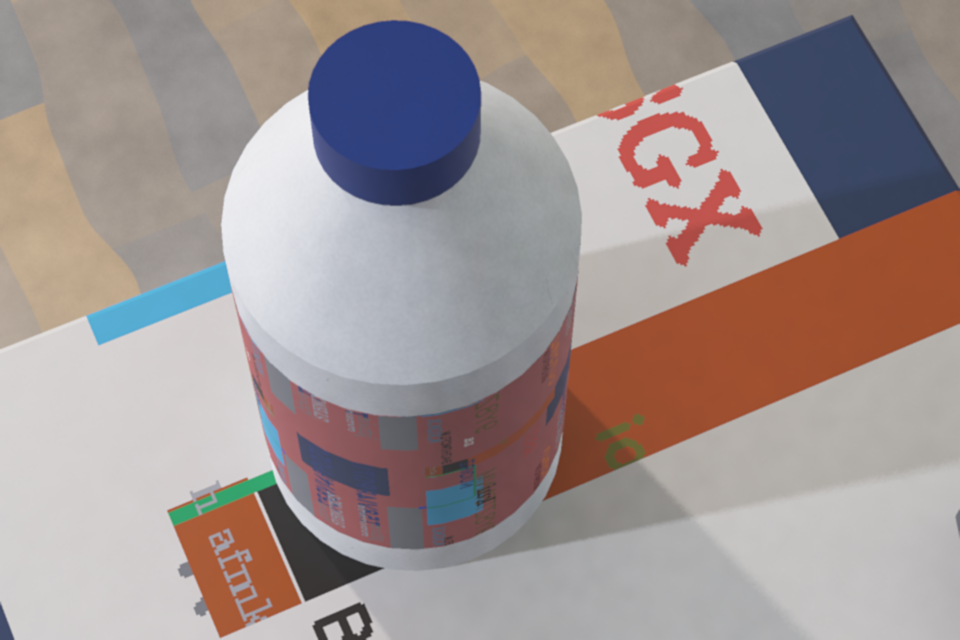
3D dist the spot at (548, 385) to the bottle at (406, 299) (centimetres) ... 6
closer: the spot at (309, 67) or the spot at (548, 385) ... spot at (548, 385)
d(the spot at (325, 476), the spot at (868, 45)) (centimetres) ... 20
est. distance the spot at (366, 343) to the spot at (309, 67) (centimetres) ... 98
deeper object, the spot at (325, 476) vs the bottle at (406, 299) ... spot at (325, 476)
the spot at (739, 472) depth value (centimetres) ... 52
distance from camera to the spot at (868, 45) (centimetres) ... 57
